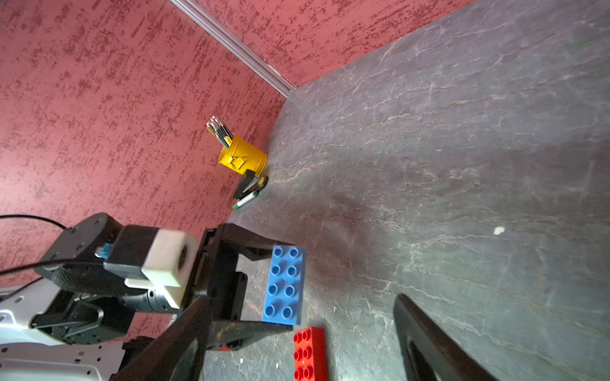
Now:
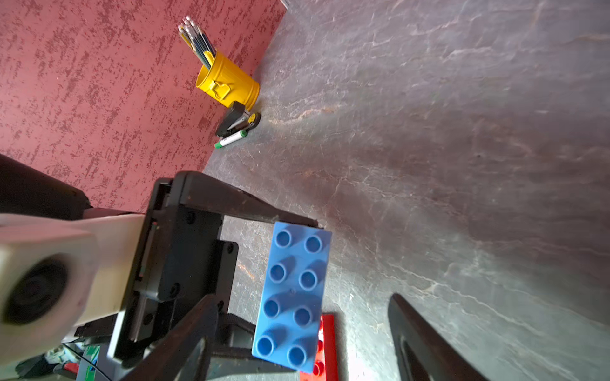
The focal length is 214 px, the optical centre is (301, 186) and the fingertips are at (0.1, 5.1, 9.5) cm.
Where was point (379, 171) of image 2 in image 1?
[349, 206]
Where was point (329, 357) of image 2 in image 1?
[318, 363]
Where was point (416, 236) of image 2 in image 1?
[375, 249]
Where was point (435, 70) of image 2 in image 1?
[379, 131]
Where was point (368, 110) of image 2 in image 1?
[340, 163]
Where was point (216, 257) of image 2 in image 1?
[234, 284]
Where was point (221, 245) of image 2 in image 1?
[237, 275]
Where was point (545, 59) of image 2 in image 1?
[437, 117]
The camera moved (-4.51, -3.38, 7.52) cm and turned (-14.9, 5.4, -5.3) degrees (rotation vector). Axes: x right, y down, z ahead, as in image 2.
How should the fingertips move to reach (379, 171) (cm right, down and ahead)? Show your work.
In image 1: (349, 206)
Lens distortion: small
Without the rotation = (349, 206) rotated by (14.9, -5.4, 5.3) degrees = (329, 154)
Parallax in x = 329 - 379 = -50 px
Pixels from centre = 329 - 301 = 28 px
Depth = (focal length * move right - pixels from centre * move ahead) / parallax = (214 * (-4.51) - 28 * 7.52) / (-50) = (-965.14 - 210.56) / (-50) = -1175.7 / (-50) = 23.5 cm
Right of the camera = (x - centre x) * depth / focal length = (379 - 301) * 23.5 / 214 = 8.6 cm
Down from the camera = (y - centre y) * depth / focal length = (171 - 186) * 23.5 / 214 = -1.6 cm
Offset = (right, down, depth) - fingertips = (8.6, -1.6, 23.5) - (0.1, 5.1, 9.5) = (8.5, -6.7, 14.0) cm
If I closed now, would that point be between the fingertips? no
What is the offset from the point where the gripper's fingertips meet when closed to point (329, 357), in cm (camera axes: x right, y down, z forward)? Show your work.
In image 1: (318, 363)
Lens distortion: small
Without the rotation = (318, 363) rotated by (14.9, -5.4, 5.3) degrees = (285, 284)
Parallax in y = 284 - 357 = -73 px
Pixels from centre = 284 - 186 = 98 px
Depth = (focal length * move down - pixels from centre * move ahead) / parallax = (214 * (-3.38) - 98 * 7.52) / (-73) = (-723.32 - 736.96) / (-73) = -1460.28 / (-73) = 20.0 cm
Right of the camera ≈ 2.6 cm
Down from the camera ≈ 14.9 cm
Offset = (right, down, depth) - fingertips = (2.6, 14.9, 20.0) - (0.1, 5.1, 9.5) = (2.5, 9.8, 10.5) cm
If I closed now, would that point be between the fingertips? no
